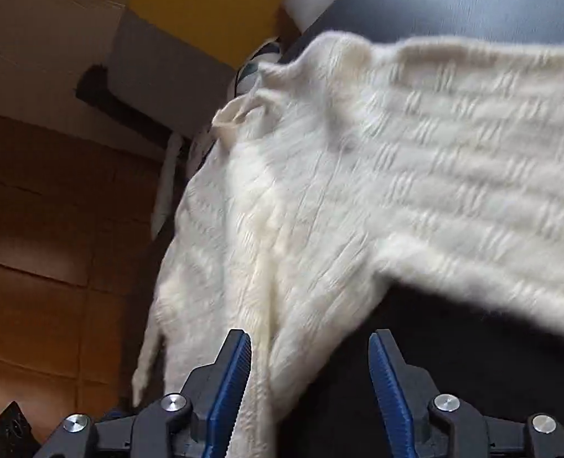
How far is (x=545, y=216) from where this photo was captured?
102 millimetres

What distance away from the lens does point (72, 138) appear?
150.1cm

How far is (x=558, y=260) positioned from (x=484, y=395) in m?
0.061

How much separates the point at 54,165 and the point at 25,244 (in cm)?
43.4

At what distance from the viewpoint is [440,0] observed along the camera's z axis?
0.179m

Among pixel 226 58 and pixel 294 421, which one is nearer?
pixel 294 421

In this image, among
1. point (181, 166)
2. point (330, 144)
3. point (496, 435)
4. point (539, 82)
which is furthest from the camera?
point (181, 166)

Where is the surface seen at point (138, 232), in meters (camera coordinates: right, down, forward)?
(-0.694, 0.010, 1.536)

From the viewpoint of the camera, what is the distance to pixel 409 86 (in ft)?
0.619

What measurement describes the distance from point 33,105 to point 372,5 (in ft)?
6.042

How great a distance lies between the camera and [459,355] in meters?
0.121

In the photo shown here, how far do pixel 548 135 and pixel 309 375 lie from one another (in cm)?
17.9

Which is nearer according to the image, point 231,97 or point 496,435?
point 496,435

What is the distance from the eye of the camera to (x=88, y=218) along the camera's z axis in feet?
4.619

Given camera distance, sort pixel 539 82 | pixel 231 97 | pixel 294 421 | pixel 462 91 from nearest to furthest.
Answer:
1. pixel 539 82
2. pixel 462 91
3. pixel 294 421
4. pixel 231 97

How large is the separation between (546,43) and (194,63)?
105.5 cm

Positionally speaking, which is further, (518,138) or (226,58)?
(226,58)

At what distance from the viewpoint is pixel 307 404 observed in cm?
19.0

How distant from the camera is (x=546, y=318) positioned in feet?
0.301

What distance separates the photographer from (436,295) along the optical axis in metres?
0.139

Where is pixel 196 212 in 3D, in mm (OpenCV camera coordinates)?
(-112, -22, 434)

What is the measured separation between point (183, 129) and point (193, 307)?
1.039 metres

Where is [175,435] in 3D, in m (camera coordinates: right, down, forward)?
(-0.028, 0.051, 0.071)
